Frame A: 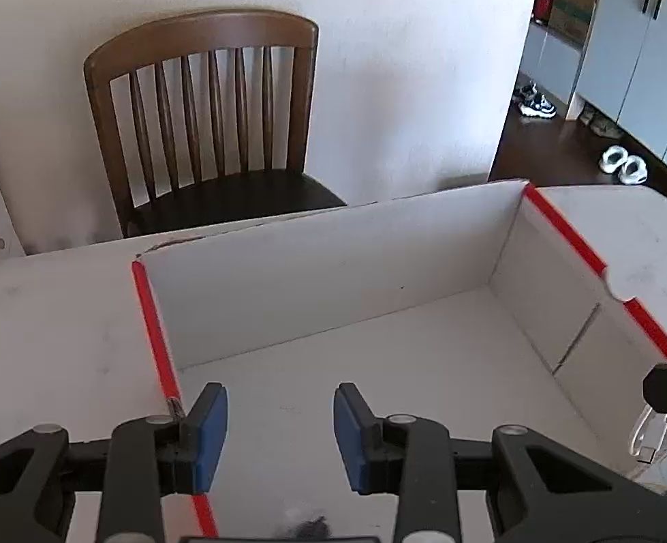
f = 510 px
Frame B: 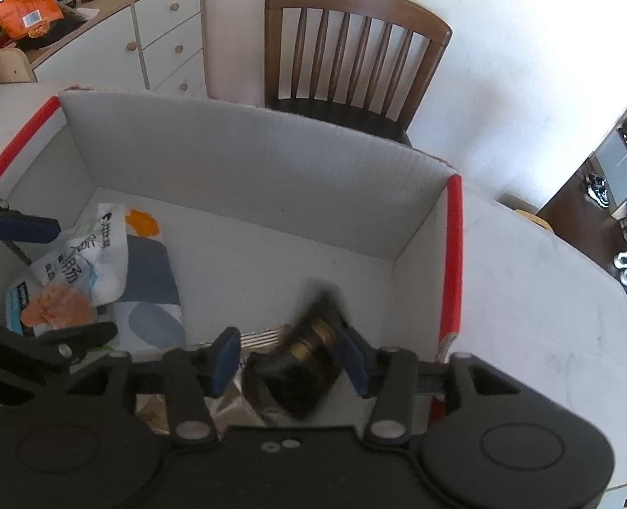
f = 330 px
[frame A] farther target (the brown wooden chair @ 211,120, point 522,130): point 522,130
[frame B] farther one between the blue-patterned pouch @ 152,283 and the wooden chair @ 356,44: the wooden chair
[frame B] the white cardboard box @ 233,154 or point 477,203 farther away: point 477,203
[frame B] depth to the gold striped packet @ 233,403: 14 centimetres
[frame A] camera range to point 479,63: 118 centimetres
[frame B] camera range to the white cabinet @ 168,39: 66 centimetres
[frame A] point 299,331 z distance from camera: 36 centimetres
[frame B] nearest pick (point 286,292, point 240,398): point 240,398
